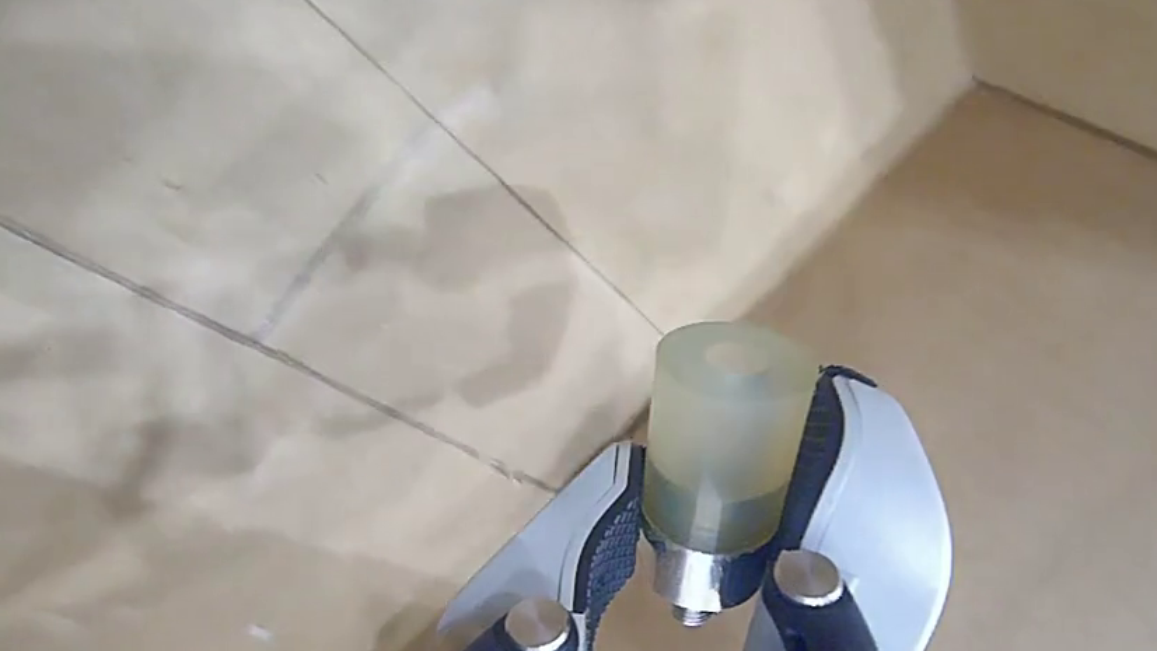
<question>Is the breadth of the small yellowish translucent cylinder smaller than 4 cm? Reply YES or NO.</question>
<answer>YES</answer>
<question>How long is the small yellowish translucent cylinder, measured along its longest visible side? Report lengths in cm. Just the number.</question>
<answer>3.8</answer>
